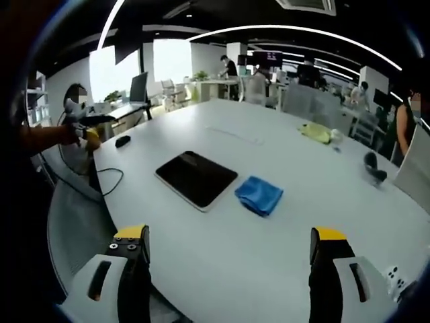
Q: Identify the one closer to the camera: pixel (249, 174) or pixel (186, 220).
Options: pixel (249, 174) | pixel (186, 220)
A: pixel (186, 220)
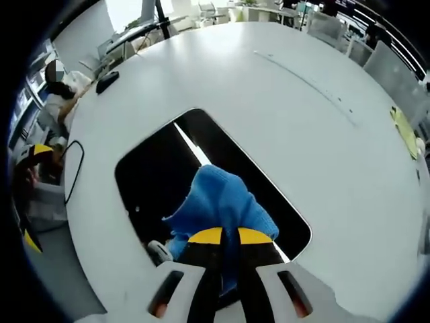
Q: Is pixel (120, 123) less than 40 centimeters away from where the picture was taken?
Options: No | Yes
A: Yes
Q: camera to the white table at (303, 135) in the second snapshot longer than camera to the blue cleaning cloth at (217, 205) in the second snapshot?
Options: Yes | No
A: Yes
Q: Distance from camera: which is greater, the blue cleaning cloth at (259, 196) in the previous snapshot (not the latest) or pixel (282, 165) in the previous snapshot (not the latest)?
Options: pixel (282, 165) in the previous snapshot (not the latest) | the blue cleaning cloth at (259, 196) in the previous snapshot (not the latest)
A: pixel (282, 165) in the previous snapshot (not the latest)
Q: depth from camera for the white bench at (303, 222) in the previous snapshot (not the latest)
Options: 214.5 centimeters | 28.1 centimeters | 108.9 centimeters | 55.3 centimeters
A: 28.1 centimeters
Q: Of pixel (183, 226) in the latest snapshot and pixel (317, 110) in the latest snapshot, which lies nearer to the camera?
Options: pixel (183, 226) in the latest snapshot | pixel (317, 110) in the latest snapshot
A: pixel (183, 226) in the latest snapshot
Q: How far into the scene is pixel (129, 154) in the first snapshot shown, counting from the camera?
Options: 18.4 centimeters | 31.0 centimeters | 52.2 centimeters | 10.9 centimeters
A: 52.2 centimeters
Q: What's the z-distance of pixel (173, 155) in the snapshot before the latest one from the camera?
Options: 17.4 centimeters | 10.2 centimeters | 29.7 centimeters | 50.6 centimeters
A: 50.6 centimeters
